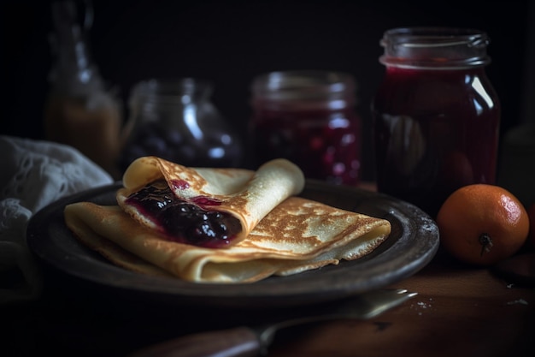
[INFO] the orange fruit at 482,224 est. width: 5.9 centimetres
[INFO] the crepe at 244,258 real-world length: 20.0 centimetres
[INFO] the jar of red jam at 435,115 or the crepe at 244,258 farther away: the jar of red jam
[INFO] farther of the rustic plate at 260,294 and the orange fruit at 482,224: the orange fruit
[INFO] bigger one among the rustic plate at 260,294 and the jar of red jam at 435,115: the rustic plate
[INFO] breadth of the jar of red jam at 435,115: 8.9 centimetres
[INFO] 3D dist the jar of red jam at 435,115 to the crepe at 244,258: 20.0 centimetres
